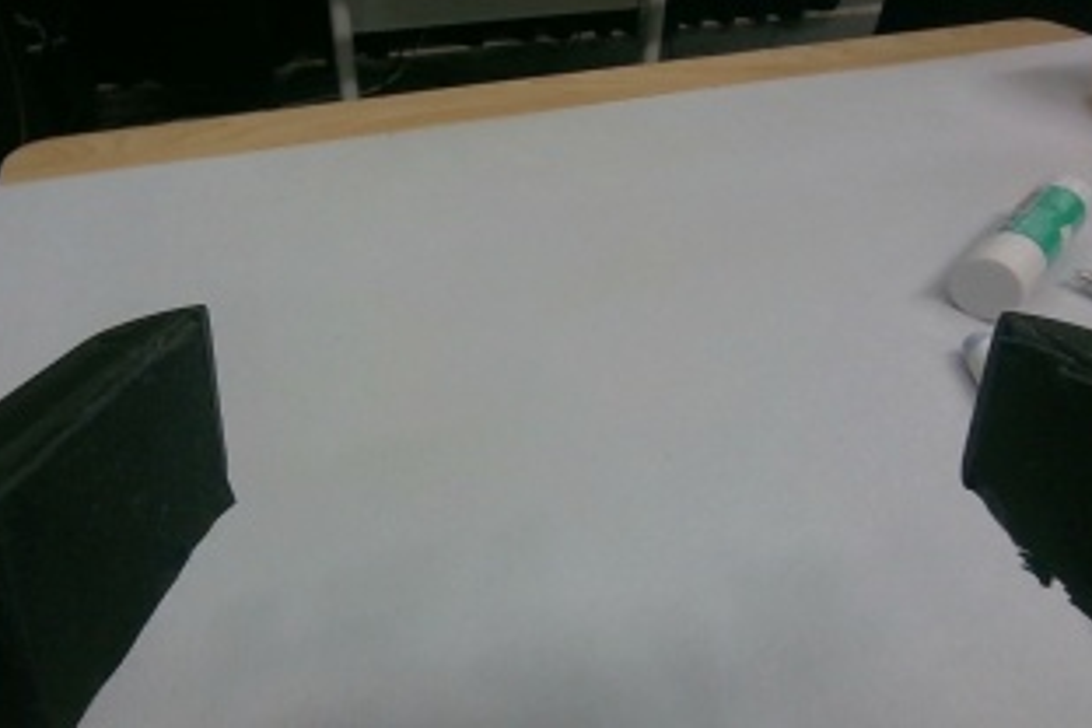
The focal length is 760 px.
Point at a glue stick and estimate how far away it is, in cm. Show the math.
Location: (999, 271)
Opposite edges: (1001, 224), (1046, 269)
Size in the image = sqrt((1046 - 1001)^2 + (269 - 224)^2) = 64 px
Real size: about 2.3 cm
Depth = focal length * real size / size in the image = 760 * 2.3 / 64 = 27.3 cm
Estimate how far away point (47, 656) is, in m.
0.062
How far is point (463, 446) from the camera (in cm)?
23.0
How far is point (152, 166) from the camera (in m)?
0.369
